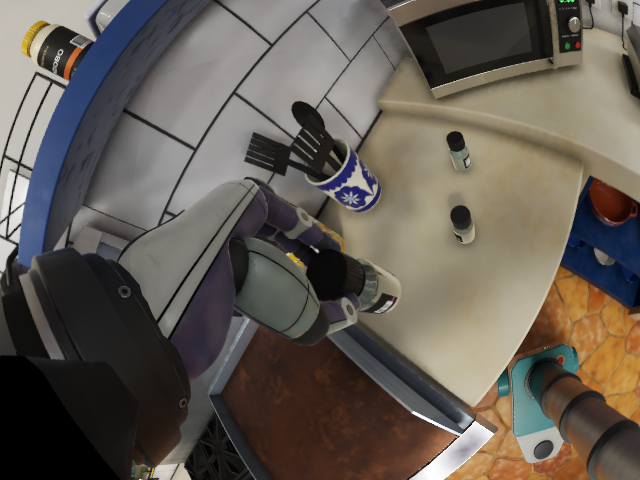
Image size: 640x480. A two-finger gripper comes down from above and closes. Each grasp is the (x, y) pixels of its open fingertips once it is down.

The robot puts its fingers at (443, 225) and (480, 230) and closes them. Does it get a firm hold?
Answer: Yes

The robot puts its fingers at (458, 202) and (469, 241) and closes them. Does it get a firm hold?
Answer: Yes

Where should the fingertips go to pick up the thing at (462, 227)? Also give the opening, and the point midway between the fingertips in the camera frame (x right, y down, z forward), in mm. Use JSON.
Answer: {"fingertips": [[447, 226], [476, 217]], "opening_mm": 58, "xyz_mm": [259, -33, 388]}

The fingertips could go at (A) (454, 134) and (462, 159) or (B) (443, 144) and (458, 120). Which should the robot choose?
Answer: A

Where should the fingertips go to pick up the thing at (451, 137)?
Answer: [[445, 150], [469, 144]]

